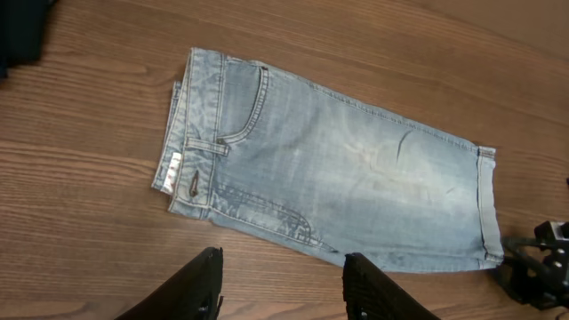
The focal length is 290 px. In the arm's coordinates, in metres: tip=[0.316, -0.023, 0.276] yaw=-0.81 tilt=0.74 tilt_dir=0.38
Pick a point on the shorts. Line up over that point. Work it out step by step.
Shorts: pixel (295, 164)
Going straight down, the gripper lands at: (210, 234)
Error right in the picture ≈ 0.100 m
Error up in the picture ≈ 0.089 m
Picture right, in the arm's axes = (cos(yaw), sin(yaw)) = (cos(-0.81), sin(-0.81)) = (0.689, -0.724)
Picture up, in the arm's axes = (-sin(yaw), cos(yaw)) = (0.724, 0.689)
Move = error right × picture right + error up × picture up = 0.100 × (0.689, -0.724) + 0.089 × (0.724, 0.689) = (0.133, -0.011) m
Goal = tip + move = (0.316, -0.023) + (0.133, -0.011) = (0.449, -0.034) m
Distance to move = √(0.133² + (-0.011)²) = 0.133 m
Lined up before moving (within 0.02 m)? 0.133 ≥ 0.02, so no
